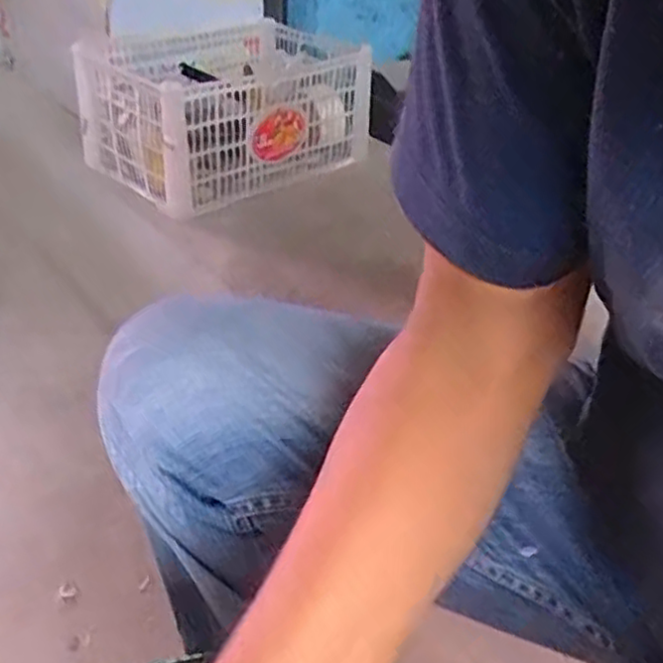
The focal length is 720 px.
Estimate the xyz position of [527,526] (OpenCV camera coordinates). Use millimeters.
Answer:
(114, 113, 416)

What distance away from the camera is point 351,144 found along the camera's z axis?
50.04 inches

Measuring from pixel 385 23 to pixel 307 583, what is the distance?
1.299 m

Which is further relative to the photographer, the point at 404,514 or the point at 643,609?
the point at 643,609

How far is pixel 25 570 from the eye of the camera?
853 millimetres

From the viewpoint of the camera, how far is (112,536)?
903 millimetres

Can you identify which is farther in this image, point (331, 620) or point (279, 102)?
point (279, 102)

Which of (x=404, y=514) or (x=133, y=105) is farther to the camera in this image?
(x=133, y=105)

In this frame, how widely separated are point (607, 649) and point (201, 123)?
867 millimetres

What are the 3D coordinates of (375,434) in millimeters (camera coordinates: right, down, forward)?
(21, 50, 348)

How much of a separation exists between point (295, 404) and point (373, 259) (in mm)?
746

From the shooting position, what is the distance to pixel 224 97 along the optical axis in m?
1.051

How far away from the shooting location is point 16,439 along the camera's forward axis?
45.26 inches

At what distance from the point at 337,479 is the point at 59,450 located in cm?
82.6

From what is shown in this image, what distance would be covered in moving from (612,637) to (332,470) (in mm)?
191

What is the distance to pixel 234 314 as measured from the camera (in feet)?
1.504

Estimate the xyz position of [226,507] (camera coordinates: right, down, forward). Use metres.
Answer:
(-0.062, 0.104, 0.423)

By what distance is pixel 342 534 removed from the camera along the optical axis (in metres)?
0.328

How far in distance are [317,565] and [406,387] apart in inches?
3.69

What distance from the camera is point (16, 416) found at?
1160mm

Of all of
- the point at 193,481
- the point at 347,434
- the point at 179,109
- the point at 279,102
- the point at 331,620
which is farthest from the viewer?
the point at 279,102

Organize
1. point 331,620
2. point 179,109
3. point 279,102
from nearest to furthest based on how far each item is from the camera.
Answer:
point 331,620
point 179,109
point 279,102

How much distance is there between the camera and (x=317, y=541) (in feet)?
1.084
